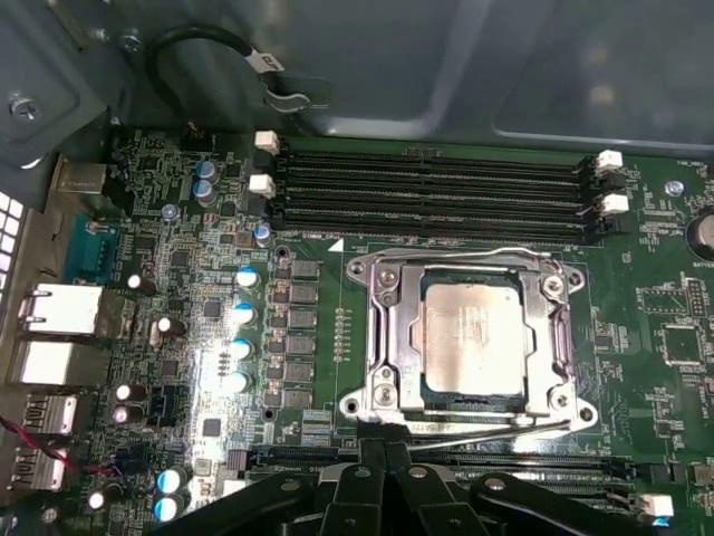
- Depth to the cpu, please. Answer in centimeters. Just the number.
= 17.7
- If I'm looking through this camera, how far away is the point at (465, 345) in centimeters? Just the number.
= 17.6
